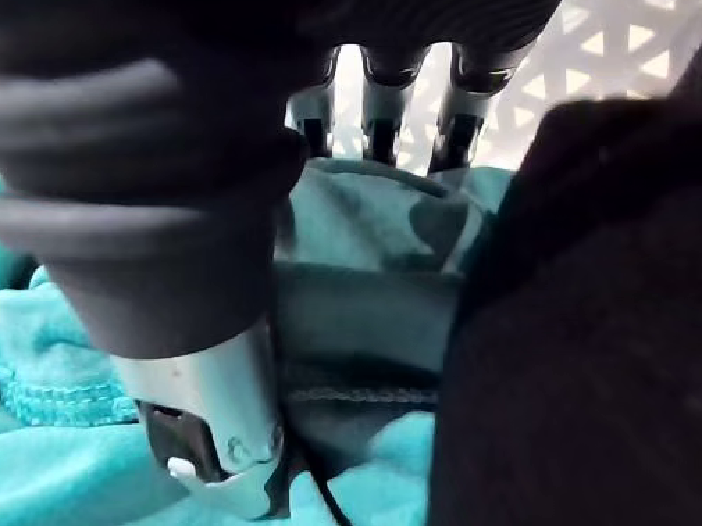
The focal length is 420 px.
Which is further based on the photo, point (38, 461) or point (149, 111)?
point (38, 461)

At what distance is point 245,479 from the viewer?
69 mm

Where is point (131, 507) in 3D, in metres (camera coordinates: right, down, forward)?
(-0.044, 0.049, 0.082)

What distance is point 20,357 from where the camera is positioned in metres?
0.089

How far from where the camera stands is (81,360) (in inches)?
3.71

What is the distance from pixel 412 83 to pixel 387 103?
0.010 metres

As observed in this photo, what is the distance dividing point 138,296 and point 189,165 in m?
0.016

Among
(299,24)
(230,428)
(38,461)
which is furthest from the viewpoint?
(38,461)

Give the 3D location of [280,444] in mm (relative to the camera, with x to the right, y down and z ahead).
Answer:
(-13, 33, 75)

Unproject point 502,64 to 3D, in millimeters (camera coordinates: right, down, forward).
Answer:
(38, -50, 107)

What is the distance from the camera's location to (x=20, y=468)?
82mm

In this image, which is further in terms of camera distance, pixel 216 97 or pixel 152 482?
pixel 152 482

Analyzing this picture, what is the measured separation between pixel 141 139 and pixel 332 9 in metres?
0.027

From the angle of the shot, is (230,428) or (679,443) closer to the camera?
(679,443)

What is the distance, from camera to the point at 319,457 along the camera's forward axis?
8.5cm

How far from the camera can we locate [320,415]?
8.6cm

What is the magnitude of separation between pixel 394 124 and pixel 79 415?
10.8 centimetres

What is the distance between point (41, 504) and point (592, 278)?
122 mm

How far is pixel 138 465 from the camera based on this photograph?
0.079 meters

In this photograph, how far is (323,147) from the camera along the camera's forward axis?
119mm

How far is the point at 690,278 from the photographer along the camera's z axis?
0.072 m

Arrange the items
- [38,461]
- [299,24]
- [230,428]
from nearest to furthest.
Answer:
[299,24] → [230,428] → [38,461]
